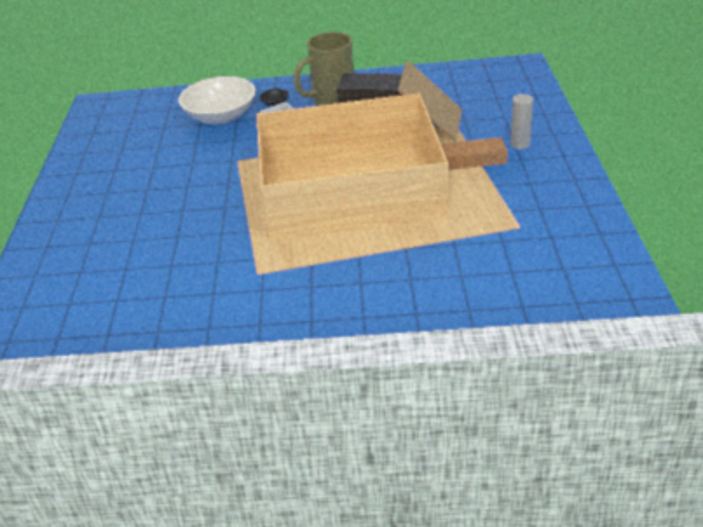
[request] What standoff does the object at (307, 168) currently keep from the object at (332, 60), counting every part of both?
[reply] 14.0 centimetres.
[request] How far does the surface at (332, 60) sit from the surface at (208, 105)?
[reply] 22.9 centimetres.
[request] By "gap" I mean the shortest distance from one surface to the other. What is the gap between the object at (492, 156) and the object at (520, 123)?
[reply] 2.1 centimetres.
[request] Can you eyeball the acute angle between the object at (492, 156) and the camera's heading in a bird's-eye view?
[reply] 87°.
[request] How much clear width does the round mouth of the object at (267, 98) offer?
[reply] 4.5 centimetres.
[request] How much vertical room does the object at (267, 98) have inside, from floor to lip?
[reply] 0.8 centimetres.
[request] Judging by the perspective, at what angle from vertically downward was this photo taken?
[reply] 50°.
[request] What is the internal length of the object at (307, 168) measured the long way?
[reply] 22.7 centimetres.
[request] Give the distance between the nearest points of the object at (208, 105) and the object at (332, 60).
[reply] 6.6 centimetres.
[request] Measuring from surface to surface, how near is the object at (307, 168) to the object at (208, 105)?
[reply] 11.7 centimetres.
